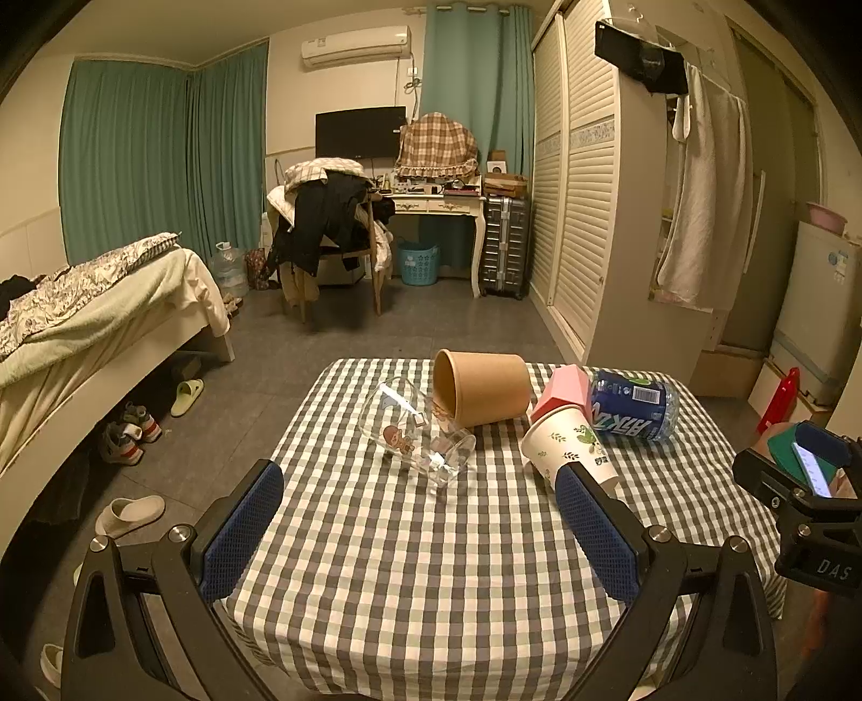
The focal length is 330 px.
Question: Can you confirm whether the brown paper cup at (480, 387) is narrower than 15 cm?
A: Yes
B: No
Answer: A

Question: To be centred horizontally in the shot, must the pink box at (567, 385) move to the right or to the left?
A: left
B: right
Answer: A

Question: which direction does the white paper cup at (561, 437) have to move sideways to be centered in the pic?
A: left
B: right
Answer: A

